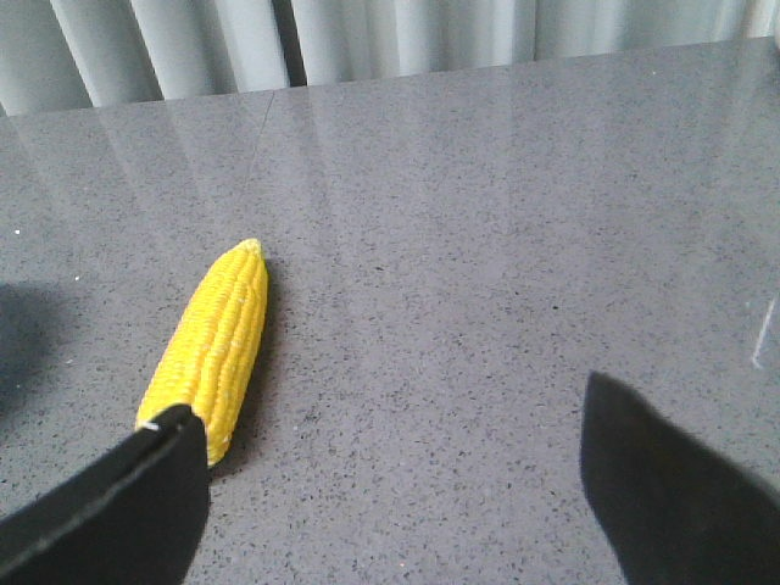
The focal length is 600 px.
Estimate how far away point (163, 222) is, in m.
0.51
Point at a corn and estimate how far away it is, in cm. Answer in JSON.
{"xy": [204, 368], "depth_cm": 30.9}
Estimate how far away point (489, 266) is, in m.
0.42
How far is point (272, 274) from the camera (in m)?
0.44
